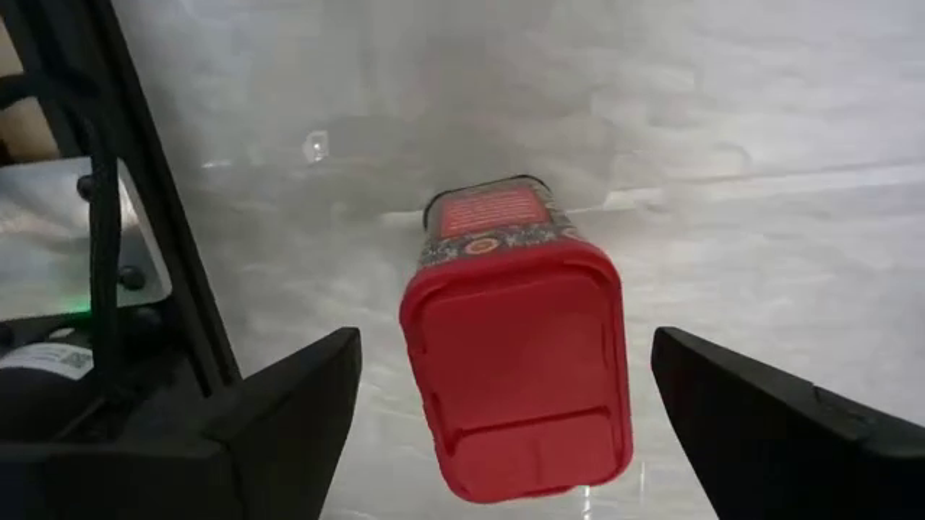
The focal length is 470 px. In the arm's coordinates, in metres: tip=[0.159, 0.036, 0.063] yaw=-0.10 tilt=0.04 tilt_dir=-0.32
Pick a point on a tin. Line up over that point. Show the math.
Tin: pixel (516, 351)
Spot straight below the gripper: (509, 346)
Error right in the picture ≈ 0.001 m
Error up in the picture ≈ 0.000 m
Picture right, in the arm's axes = (cos(yaw), sin(yaw)) = (cos(-0.10), sin(-0.10)) = (0.995, -0.100)
Picture up, in the arm's axes = (-sin(yaw), cos(yaw)) = (0.100, 0.995)
Move = error right × picture right + error up × picture up = 0.001 × (0.995, -0.100) + 0.000 × (0.100, 0.995) = (0.001, 0.000) m
New position = tip + move = (0.159, 0.036) + (0.001, 0.000) = (0.160, 0.036) m
Length of the move = √(0.001² + 0.000²) = 0.001 m
Lined up before the move (within 0.02 m)? 0.001 < 0.02, so yes
